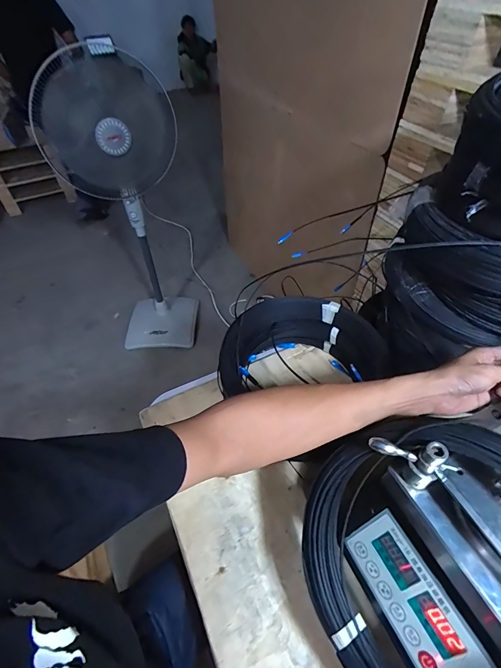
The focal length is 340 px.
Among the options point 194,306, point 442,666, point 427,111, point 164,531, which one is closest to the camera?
point 442,666

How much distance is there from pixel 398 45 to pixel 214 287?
147.2cm

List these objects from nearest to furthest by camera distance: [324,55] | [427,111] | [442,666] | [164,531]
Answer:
[442,666]
[427,111]
[164,531]
[324,55]

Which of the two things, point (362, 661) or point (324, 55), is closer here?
point (362, 661)

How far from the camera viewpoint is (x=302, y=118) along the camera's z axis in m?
1.540

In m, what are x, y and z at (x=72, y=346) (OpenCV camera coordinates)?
(-0.987, 0.068, 1.861)

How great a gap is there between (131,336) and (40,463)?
5.663ft

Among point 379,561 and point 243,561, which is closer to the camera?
point 379,561

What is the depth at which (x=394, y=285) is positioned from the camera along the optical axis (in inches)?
24.89

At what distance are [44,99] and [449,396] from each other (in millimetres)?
1278

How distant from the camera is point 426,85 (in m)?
0.792

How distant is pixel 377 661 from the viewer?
1.195 ft

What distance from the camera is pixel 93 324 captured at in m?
1.928

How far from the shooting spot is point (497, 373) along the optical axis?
404 mm

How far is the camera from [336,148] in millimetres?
1625

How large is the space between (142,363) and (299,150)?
4.527ft

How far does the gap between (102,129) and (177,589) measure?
1224mm

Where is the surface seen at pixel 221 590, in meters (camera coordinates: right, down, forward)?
(-0.043, 0.380, 0.499)

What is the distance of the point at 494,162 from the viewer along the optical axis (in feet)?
1.420

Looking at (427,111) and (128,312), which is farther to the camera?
(128,312)

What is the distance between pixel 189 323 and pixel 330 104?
4.043 ft

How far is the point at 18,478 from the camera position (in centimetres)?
22.1

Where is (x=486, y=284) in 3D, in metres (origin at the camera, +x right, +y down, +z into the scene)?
(0.354, -0.075, 0.504)
